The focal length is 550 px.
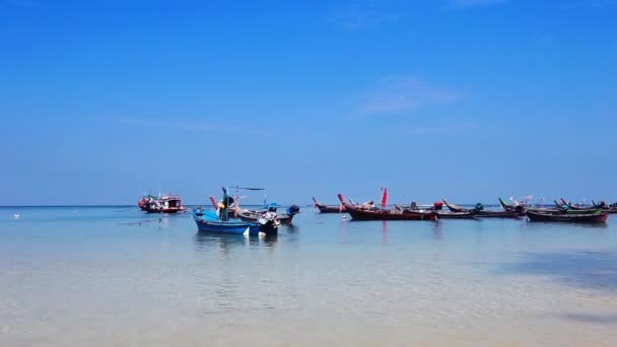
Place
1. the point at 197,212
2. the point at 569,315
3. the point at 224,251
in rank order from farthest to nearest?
the point at 197,212 > the point at 224,251 > the point at 569,315

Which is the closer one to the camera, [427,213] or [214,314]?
[214,314]

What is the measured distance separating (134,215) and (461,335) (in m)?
73.3

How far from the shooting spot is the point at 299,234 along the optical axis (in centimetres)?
3209

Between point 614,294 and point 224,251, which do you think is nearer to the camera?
point 614,294

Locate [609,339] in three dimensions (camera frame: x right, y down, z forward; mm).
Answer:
(4547, 2507, 8344)

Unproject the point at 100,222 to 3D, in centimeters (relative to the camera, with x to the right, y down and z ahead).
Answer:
(-2025, 480, 5388)

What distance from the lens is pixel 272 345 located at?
827 centimetres

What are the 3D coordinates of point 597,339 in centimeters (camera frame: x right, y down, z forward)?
(438, 252, 838)

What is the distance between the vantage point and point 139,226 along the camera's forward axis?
143 feet

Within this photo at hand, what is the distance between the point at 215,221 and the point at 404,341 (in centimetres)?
2202

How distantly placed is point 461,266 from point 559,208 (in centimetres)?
4484

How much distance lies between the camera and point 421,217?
49.6 meters

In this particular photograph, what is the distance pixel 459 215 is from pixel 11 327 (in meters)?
48.0

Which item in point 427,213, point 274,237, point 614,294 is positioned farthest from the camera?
point 427,213

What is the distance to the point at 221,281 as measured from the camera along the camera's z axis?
1398cm

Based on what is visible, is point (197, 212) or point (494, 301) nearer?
point (494, 301)

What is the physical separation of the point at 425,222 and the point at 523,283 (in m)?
35.5

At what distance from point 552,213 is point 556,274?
33725 millimetres

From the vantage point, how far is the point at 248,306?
10875mm

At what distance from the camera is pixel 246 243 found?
81.4 ft

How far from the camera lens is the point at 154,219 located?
56.3 metres

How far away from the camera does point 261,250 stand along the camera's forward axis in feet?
71.8
